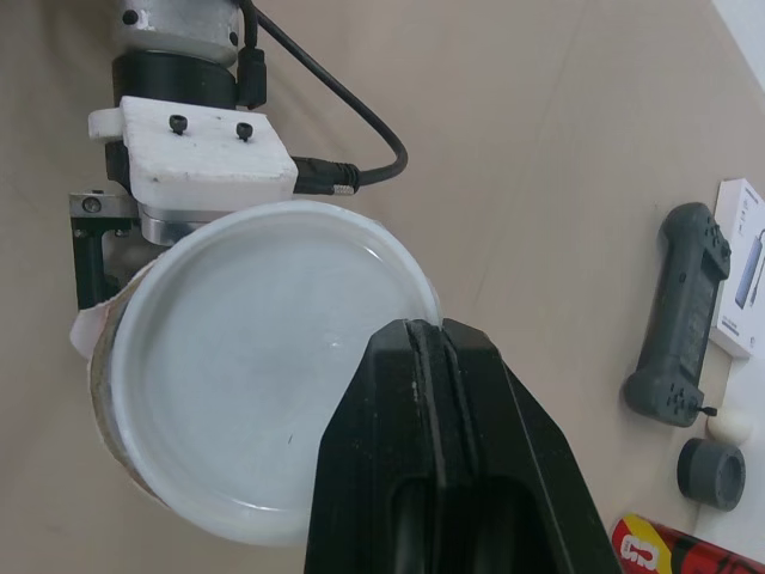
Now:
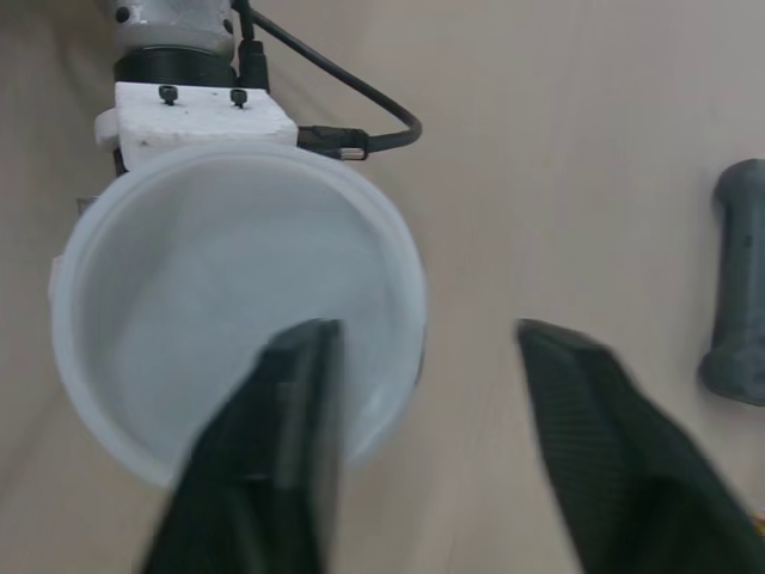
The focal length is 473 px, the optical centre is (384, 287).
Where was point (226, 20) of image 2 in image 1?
[233, 33]
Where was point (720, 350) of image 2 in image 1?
[643, 374]
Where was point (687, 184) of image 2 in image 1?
[639, 218]
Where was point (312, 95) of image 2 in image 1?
[303, 98]
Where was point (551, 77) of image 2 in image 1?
[532, 103]
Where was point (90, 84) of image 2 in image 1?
[80, 62]
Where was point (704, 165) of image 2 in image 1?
[657, 202]
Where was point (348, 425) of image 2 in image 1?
hidden
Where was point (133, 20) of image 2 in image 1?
[141, 25]
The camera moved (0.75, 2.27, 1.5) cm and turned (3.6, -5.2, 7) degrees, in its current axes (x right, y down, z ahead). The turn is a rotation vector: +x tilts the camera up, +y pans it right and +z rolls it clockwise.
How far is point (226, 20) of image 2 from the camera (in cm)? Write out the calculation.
In image 1: (233, 33)
Lens distortion: small
With the camera's turn undone = (233, 33) rotated by (-3.6, 5.2, -7) degrees = (257, 92)
Shift in y = 92 - 20 = 72 px
Pixels from centre = 92 - 287 = -195 px
Depth = (focal length · move down - pixels from centre · move ahead) / shift = (473 · 2.27 - (-195) · 1.5) / 72 = (1073.71 - (-292.5)) / 72 = 1366.21 / 72 = 19.0 cm
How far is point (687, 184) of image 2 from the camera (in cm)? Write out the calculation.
In image 1: (639, 218)
Lens distortion: small
With the camera's turn undone = (639, 218) rotated by (-3.6, 5.2, -7) degrees = (685, 211)
Shift in y = 211 - 184 = 27 px
Pixels from centre = 211 - 287 = -76 px
Depth = (focal length · move down - pixels from centre · move ahead) / shift = (473 · 2.27 - (-76) · 1.5) / 27 = (1073.71 - (-114)) / 27 = 1187.71 / 27 = 44.0 cm
